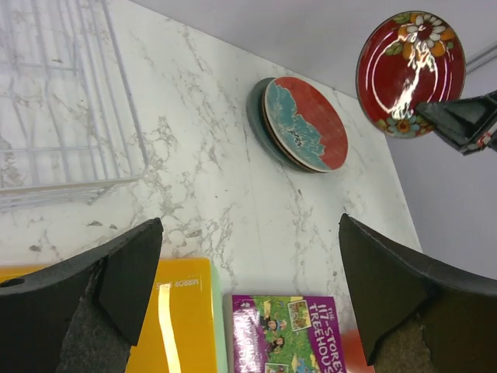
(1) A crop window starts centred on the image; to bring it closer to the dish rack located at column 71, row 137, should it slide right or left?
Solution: Left
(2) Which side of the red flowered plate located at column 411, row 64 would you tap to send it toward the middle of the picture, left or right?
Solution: Right
